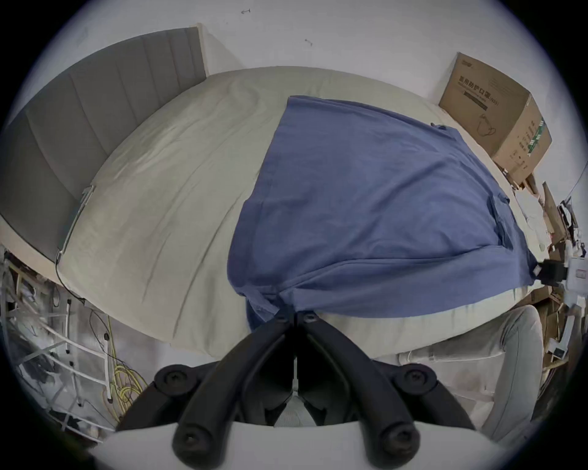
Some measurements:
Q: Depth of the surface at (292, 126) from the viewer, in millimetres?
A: About 262mm.
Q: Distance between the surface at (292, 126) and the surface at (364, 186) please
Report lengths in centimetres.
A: About 16.8cm.
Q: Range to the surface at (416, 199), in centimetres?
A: About 20.1cm.
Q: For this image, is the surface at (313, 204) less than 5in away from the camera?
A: No.
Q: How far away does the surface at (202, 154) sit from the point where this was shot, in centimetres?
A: About 22.5cm.
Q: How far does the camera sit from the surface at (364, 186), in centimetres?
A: About 20.2cm.
